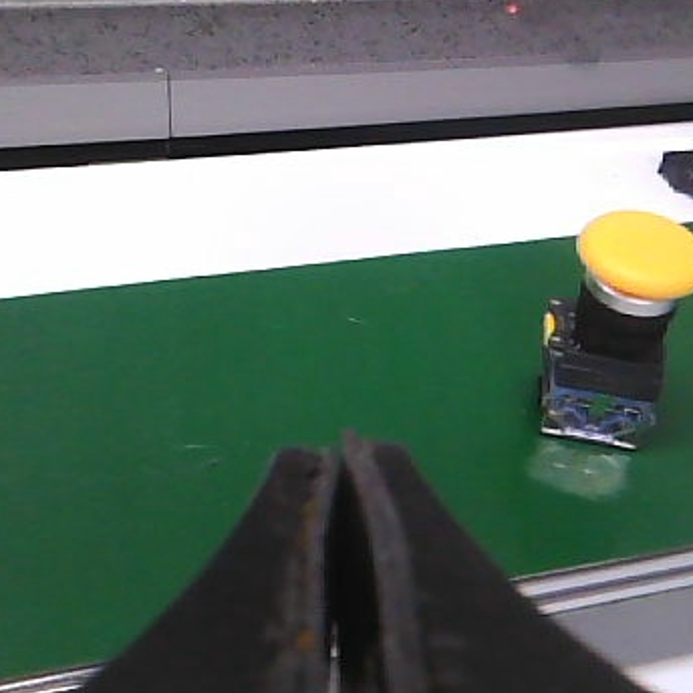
**Question:** Looking at the image, is the yellow mushroom-head push button seen at (605,347) situated on the gripper's left or right?
**Answer:** right

**Question:** What's the camera's distance to the yellow mushroom-head push button seen at (605,347), in cm? Number only.
**Answer:** 32.6

